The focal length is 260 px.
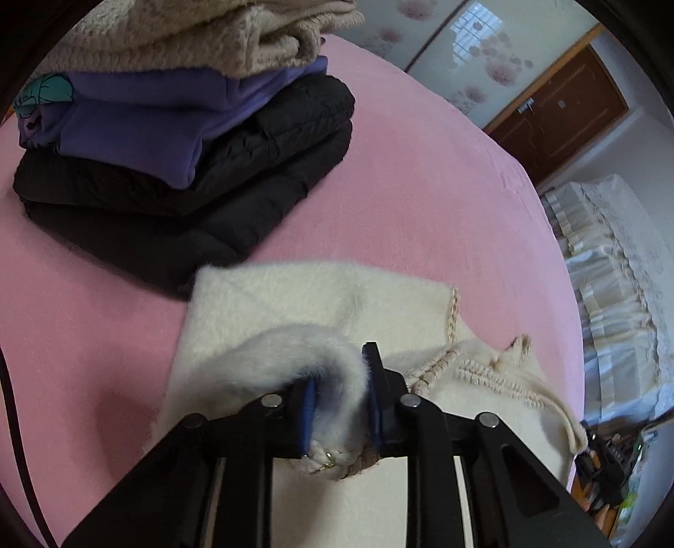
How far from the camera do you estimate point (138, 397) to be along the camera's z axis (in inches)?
4.86

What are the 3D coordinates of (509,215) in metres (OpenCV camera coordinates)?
(0.395, -0.159, 0.476)

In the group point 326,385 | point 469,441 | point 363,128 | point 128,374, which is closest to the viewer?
point 469,441

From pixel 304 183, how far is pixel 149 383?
181mm

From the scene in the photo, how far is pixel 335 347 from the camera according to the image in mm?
99

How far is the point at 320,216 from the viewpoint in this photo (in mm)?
218

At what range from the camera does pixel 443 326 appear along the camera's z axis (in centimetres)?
22.0

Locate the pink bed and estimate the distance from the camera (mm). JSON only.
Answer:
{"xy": [421, 189], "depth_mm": 319}

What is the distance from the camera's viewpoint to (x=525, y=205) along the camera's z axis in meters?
0.619

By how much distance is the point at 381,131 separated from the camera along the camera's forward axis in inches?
13.78

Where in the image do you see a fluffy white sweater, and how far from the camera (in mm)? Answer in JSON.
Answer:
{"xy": [294, 304], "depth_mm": 173}

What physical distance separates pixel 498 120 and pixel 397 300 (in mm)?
1995

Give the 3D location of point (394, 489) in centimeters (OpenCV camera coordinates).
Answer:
(4.3, 14.8, 14.2)

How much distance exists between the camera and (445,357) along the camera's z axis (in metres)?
0.200

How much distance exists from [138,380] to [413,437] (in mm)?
169

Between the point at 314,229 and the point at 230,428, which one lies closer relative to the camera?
the point at 230,428

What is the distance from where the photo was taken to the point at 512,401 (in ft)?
0.723

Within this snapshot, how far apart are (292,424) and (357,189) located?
23.6 cm

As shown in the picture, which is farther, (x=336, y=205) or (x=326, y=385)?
(x=336, y=205)
